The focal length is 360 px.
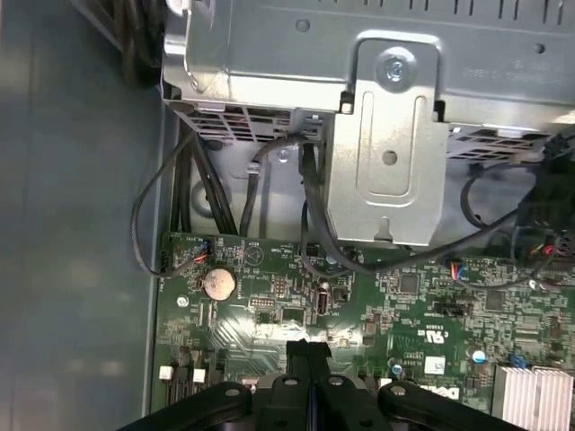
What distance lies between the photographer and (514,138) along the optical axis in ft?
0.555

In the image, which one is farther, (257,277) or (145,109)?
(257,277)

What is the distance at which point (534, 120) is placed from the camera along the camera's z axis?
0.501ft

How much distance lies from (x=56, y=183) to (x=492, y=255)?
25.9 centimetres

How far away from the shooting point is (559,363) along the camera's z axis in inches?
9.36

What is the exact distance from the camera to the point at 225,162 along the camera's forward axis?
249mm

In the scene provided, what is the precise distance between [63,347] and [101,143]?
84mm

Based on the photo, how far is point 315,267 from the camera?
0.235 m

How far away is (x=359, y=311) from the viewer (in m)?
0.236

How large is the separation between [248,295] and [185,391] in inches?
2.83

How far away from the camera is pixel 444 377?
238 mm

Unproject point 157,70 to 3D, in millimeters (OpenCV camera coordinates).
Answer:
(-62, -72, 170)

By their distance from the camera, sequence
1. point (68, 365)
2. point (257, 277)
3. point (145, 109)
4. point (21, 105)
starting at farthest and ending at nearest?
point (257, 277), point (145, 109), point (68, 365), point (21, 105)

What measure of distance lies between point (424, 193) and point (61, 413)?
0.170 meters

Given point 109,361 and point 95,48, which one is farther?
point 109,361

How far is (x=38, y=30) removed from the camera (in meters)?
0.109

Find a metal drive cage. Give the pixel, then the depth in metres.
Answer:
(387, 153), 0.151 metres

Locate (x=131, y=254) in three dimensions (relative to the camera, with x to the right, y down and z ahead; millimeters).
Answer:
(-85, 19, 193)
